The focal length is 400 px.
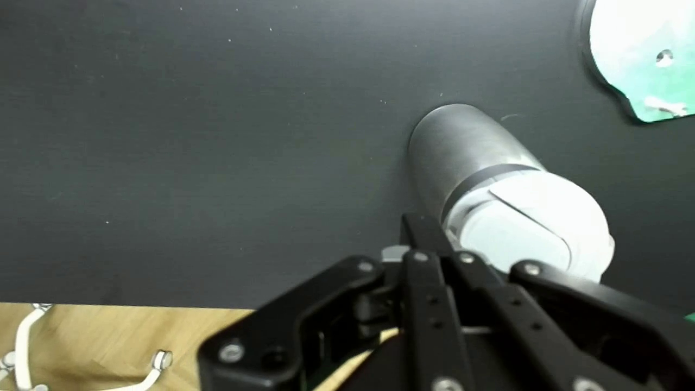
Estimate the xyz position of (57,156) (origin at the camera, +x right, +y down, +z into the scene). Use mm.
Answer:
(-348, -49, 476)

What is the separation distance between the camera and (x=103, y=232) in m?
0.512

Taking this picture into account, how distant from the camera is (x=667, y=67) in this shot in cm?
37.5

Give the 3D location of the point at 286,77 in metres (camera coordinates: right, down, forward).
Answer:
(-0.067, -0.128, 0.423)

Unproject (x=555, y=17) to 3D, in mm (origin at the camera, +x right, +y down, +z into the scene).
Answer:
(197, -173, 383)

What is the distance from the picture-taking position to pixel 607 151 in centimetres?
42.5

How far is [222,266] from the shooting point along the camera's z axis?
518 mm

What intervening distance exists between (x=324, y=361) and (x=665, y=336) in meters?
0.082

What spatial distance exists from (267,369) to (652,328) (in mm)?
91

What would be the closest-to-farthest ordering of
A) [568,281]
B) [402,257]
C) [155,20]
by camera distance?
[568,281] → [402,257] → [155,20]

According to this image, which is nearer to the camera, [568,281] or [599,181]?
[568,281]

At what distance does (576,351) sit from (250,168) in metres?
0.423

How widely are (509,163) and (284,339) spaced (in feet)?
0.617

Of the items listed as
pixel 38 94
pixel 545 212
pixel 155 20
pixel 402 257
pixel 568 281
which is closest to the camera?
pixel 568 281

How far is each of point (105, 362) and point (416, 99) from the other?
180.7 cm

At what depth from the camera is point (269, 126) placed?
1.456 ft

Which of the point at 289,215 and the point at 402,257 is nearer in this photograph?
the point at 402,257

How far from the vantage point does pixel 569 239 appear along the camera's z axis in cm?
20.7

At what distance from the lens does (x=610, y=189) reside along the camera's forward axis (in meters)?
0.441

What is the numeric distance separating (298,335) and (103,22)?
1.507 feet

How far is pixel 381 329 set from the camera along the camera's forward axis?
125 millimetres

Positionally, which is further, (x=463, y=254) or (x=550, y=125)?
(x=550, y=125)

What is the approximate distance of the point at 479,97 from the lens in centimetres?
41.5
